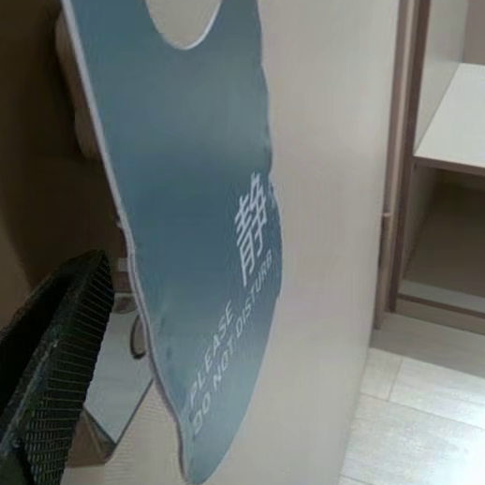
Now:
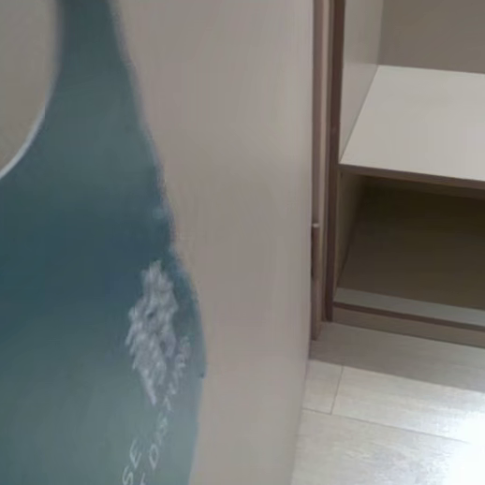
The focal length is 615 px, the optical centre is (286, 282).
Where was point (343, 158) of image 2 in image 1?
[417, 151]
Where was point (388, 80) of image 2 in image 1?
[468, 77]
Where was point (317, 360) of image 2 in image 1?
[378, 348]
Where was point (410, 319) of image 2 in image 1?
[474, 315]
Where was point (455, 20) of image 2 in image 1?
out of view
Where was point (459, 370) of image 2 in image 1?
out of view
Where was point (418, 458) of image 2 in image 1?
[472, 451]
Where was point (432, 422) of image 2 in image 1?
out of view
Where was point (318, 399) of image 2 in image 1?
[376, 385]
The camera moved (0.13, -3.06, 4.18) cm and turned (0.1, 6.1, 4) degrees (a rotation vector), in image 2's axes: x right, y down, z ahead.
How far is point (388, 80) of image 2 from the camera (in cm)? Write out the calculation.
Match in image 1: (468, 77)
Lens distortion: small
With the camera's turn undone = (468, 77) rotated by (-0.1, -6.1, -4) degrees = (384, 73)
Shift in y = 73 - 80 = -7 px, too small to triangulate
Depth by eye ~ 145.0 cm
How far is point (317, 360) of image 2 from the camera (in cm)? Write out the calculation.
Match in image 1: (378, 348)
Lens distortion: small
With the camera's turn undone = (378, 348) rotated by (-0.1, -6.1, -4) degrees = (316, 344)
Shift in y = 344 - 360 = -16 px
Pixels from centre = 344 - 282 = 62 px
Depth = (focal length * move down - pixels from centre * move ahead) / shift = (615 * (-3.06) - 62 * 4.18) / (-16) = (-1881.9 - 259.16) / (-16) = -2141.06 / (-16) = 133.8 cm
